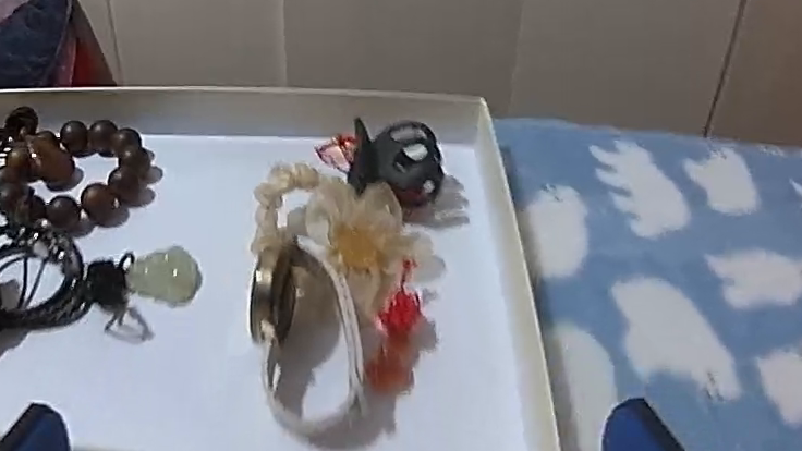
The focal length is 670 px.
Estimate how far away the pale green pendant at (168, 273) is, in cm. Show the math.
True span ≈ 3.5 cm
Edge pixels: (131, 262), (200, 283)
Span in pixels = √((200 - 131)² + (283 - 262)²) = 72 px
Distance = focal length × true span / span in pixels = 670 × 3.5 / 72 = 32.6 cm
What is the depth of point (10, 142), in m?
0.393
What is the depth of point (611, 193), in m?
0.372
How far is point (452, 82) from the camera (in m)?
1.166
